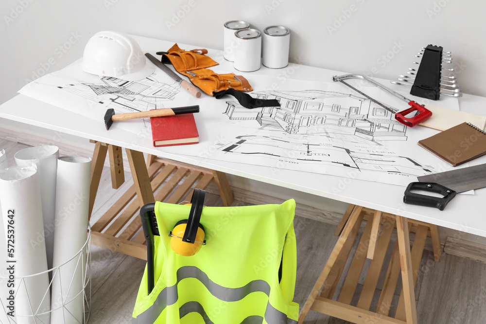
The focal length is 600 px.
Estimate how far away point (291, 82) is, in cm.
207.1
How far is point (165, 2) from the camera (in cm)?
231.1
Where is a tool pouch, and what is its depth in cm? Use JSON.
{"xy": [211, 78], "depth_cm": 198.1}
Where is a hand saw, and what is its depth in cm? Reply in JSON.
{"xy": [397, 115], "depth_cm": 185.5}
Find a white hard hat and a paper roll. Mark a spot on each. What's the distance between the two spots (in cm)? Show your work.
White hard hat: pixel (115, 57), depth ≈ 200.3 cm
Paper roll: pixel (47, 188), depth ≈ 196.4 cm
Offset in the image plane ≈ 48.5 cm
Depth offset = 200.3 - 196.4 = 3.9 cm
Distance = √(offset in the image plane² + depth offset²) = √(48.5² + 3.9²) = 48.7 cm
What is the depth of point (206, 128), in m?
1.81
